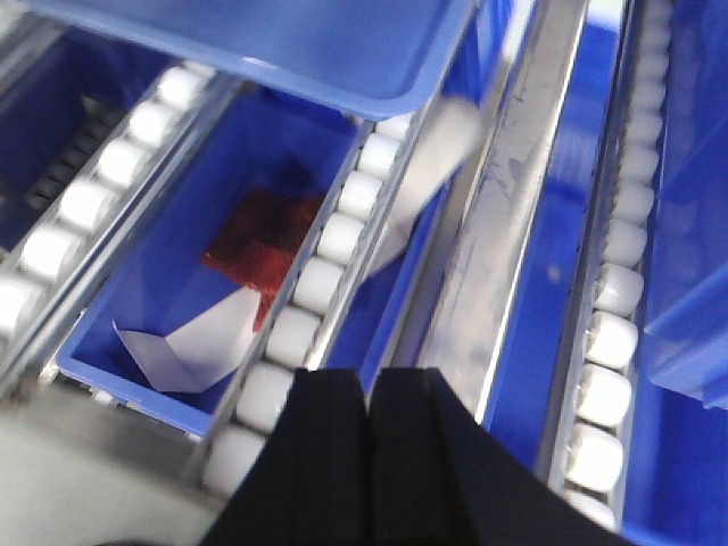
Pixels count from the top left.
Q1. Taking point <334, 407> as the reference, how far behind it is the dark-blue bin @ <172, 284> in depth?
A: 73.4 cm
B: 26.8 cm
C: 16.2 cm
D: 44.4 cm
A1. A

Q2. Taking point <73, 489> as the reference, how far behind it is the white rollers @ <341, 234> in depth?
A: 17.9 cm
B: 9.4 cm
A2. B

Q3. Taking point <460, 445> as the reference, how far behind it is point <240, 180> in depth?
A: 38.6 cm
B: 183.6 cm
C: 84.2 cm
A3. C

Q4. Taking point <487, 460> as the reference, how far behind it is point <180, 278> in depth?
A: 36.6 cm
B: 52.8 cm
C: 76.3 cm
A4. C

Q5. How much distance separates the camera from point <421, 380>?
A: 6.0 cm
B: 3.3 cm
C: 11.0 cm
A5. C

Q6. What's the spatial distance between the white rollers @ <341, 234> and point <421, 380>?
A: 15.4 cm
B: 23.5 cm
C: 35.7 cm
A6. B

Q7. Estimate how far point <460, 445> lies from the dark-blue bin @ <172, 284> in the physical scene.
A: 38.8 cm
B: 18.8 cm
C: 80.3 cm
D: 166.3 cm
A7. C

